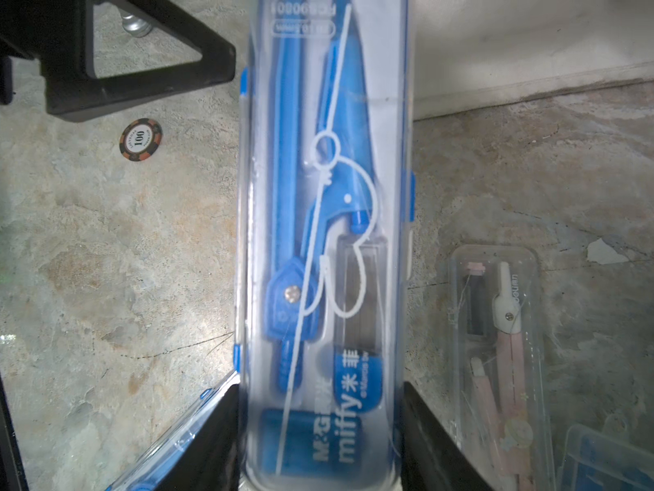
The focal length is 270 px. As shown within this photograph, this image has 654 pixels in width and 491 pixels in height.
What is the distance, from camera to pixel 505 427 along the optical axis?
16.5 centimetres

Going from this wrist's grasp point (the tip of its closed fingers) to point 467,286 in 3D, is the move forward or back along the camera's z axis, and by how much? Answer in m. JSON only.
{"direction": "forward", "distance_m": 0.089}

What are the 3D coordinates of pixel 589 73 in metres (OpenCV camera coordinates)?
(0.180, -0.110, 0.197)

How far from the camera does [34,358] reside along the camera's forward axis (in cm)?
20.1

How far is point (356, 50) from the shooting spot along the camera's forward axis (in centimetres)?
8.1

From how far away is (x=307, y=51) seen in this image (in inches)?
3.22

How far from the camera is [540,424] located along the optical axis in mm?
164

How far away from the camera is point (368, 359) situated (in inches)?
3.18

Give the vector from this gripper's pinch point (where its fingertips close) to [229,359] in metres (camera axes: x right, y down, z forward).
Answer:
(-0.063, 0.023, 0.091)

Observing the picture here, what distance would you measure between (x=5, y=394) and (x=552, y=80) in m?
0.45

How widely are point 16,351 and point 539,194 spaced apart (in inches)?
15.77

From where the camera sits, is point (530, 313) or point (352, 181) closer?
point (352, 181)

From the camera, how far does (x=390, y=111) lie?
81 mm

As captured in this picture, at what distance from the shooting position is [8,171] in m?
0.25

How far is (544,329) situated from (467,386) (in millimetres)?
57

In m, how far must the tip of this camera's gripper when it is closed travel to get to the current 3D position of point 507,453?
0.14

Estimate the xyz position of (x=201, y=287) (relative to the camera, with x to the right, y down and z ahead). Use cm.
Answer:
(-9.4, 2.9, 20.1)

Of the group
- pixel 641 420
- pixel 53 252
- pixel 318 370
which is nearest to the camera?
pixel 318 370

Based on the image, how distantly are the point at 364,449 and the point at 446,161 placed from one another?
0.610ft

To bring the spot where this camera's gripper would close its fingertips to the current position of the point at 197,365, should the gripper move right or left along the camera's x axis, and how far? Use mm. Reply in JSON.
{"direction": "left", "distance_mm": 86}

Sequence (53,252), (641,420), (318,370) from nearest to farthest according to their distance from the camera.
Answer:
(318,370) → (641,420) → (53,252)

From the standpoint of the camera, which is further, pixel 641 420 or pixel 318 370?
pixel 641 420

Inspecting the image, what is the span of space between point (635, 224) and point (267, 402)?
243 millimetres

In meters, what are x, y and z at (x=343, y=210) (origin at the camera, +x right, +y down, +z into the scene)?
(0.005, -0.010, 0.081)

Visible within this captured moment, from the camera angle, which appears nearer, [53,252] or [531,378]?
[531,378]

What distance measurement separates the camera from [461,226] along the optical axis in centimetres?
19.4

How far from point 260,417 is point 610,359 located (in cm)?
20.4
